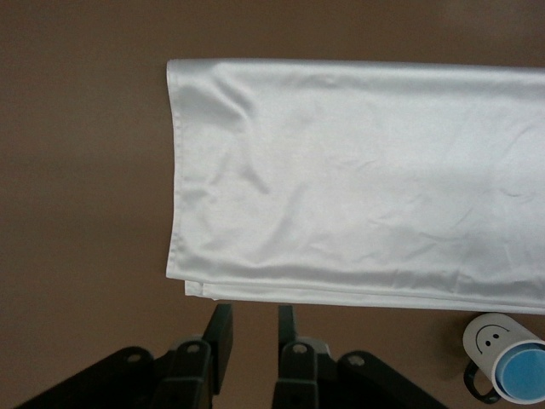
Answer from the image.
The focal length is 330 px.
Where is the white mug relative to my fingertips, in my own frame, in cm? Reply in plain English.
31.7 centimeters to the right, 15.1 centimeters down and 26.6 centimeters forward, relative to the hand.

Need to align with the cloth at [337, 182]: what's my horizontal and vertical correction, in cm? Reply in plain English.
10.1 centimeters to the right and 7.1 centimeters up in the gripper's own frame.

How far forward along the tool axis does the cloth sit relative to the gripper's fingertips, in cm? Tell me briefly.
Approximately 32.4 centimeters.

